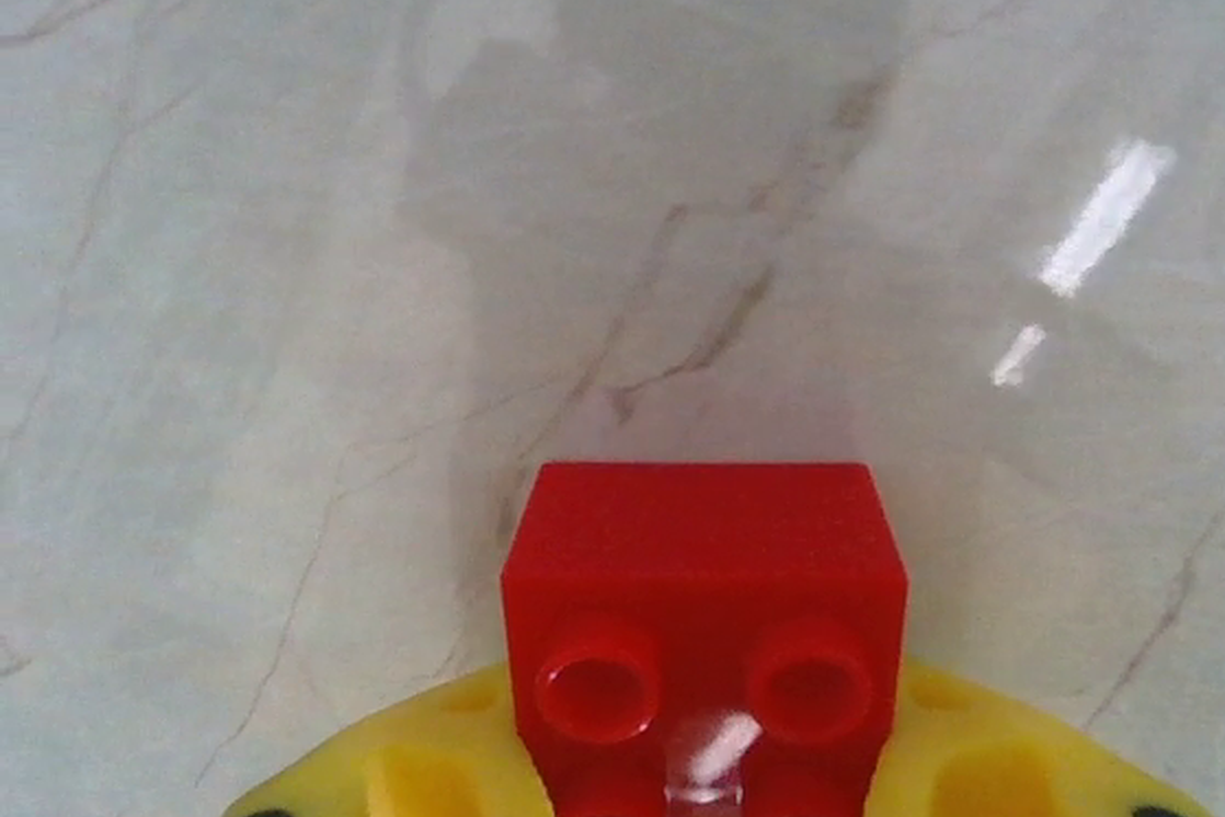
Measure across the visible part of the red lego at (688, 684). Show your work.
Real size: about 3.1 cm
Edges: (513, 684), (895, 684)
Apparent size = 895 - 513 = 382 px
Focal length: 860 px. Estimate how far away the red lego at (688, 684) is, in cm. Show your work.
Distance = focal length * real size / apparent size = 860 * 3.1 / 382 = 7.0 cm
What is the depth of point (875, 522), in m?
0.074
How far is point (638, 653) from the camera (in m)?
0.066
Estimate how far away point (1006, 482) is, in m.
0.084
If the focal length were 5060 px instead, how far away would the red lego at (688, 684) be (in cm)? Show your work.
Distance = focal length * real size / apparent size = 5060 * 3.1 / 382 = 41.1 cm
